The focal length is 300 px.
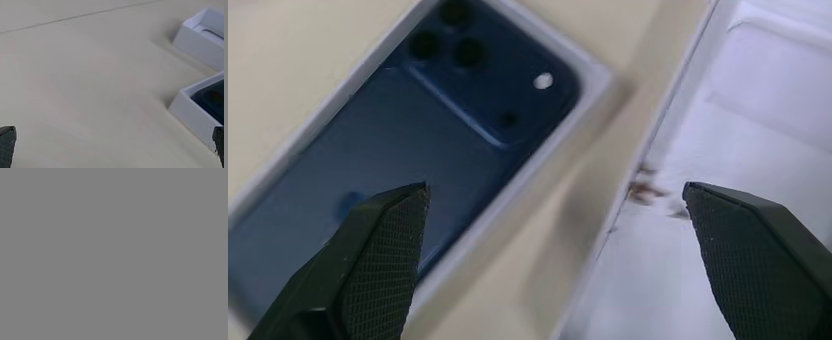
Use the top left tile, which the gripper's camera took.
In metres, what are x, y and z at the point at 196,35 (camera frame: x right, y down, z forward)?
(0.086, -0.050, 0.317)

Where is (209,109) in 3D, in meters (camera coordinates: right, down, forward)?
(0.071, 0.019, 0.223)

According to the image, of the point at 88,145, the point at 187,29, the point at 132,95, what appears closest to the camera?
the point at 88,145

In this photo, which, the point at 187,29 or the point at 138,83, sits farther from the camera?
the point at 187,29

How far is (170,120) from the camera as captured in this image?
226 mm

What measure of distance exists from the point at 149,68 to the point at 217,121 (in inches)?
3.39

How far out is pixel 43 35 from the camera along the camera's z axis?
0.263 metres

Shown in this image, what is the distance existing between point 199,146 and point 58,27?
16.4cm

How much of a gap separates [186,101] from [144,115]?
0.032 m

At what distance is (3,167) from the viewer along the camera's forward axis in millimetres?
85

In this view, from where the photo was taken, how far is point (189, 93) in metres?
0.235

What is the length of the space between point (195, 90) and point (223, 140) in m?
0.144

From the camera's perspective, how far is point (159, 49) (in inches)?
12.35

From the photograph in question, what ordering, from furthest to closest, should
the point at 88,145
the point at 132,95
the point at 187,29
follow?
1. the point at 187,29
2. the point at 132,95
3. the point at 88,145

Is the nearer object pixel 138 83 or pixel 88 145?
pixel 88 145

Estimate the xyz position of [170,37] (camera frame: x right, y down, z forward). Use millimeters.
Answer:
(65, -52, 344)

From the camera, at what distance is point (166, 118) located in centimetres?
22.7

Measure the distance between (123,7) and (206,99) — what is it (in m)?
0.181

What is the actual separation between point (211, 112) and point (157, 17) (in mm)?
186

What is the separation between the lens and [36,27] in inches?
10.60

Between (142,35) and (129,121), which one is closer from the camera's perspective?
(129,121)

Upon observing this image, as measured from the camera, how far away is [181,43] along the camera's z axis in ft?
1.073

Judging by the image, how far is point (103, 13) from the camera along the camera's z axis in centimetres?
33.6
